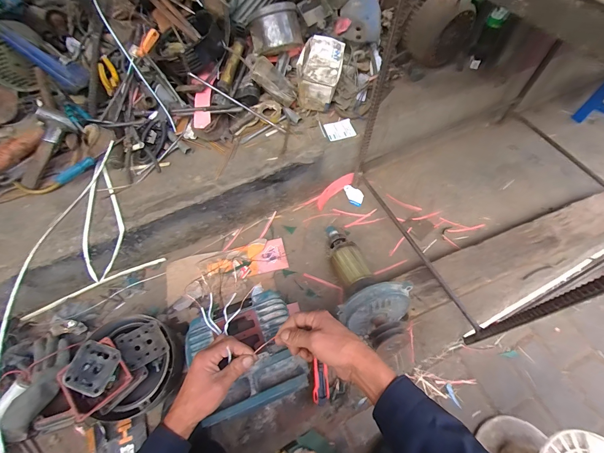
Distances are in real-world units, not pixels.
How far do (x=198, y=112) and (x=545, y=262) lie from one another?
99.8 centimetres

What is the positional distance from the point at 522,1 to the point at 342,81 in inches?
21.18

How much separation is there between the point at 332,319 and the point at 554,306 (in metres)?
0.338

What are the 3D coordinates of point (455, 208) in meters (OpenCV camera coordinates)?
(0.472, -0.057, 0.909)

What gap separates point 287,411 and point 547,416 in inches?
30.37

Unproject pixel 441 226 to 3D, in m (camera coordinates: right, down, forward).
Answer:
(0.402, 0.001, 0.851)

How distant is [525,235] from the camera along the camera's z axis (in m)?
0.761

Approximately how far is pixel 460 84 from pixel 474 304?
26.11 inches

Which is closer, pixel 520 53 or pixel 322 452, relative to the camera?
pixel 322 452

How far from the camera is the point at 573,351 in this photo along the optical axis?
0.852 meters

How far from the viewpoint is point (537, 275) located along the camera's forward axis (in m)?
0.788

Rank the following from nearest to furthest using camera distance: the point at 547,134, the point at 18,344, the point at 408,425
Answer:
1. the point at 408,425
2. the point at 18,344
3. the point at 547,134

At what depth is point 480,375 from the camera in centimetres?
84.3

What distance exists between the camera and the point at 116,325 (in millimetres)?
668

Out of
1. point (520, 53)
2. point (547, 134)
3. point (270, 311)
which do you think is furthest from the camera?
point (547, 134)

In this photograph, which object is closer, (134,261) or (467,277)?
(467,277)

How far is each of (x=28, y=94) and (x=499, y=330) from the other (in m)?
1.440

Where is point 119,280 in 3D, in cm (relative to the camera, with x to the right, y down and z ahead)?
(-49.2, 14.5, 79.7)

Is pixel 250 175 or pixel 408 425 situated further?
pixel 250 175

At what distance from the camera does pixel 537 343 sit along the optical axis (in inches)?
35.35

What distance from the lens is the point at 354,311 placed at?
0.603 m

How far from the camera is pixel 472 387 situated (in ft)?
2.655

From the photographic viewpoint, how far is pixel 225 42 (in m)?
0.789
